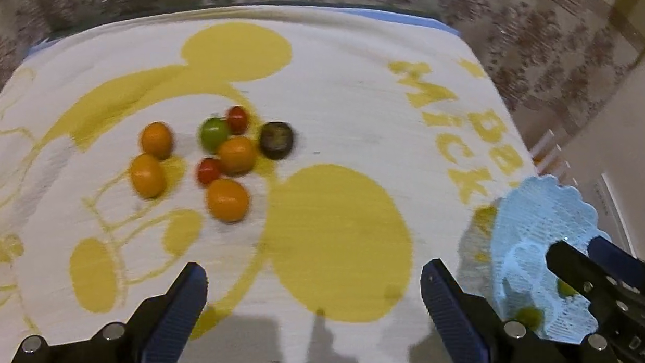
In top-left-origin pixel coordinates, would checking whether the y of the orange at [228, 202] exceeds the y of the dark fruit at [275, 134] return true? yes
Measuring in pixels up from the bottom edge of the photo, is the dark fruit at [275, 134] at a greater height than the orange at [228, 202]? yes
